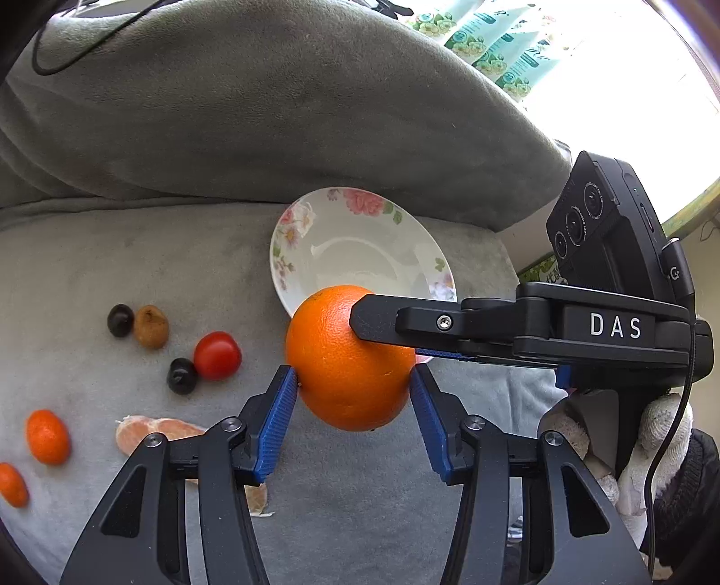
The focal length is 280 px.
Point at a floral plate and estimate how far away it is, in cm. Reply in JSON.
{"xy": [338, 234], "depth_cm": 25.8}
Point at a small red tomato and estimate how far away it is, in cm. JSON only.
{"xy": [218, 356], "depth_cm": 15.6}
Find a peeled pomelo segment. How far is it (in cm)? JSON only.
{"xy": [133, 427], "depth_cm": 11.6}
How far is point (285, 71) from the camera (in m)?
0.122
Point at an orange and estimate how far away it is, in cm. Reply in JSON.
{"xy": [353, 382], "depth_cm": 10.9}
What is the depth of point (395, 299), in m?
0.102
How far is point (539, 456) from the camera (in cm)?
5.8
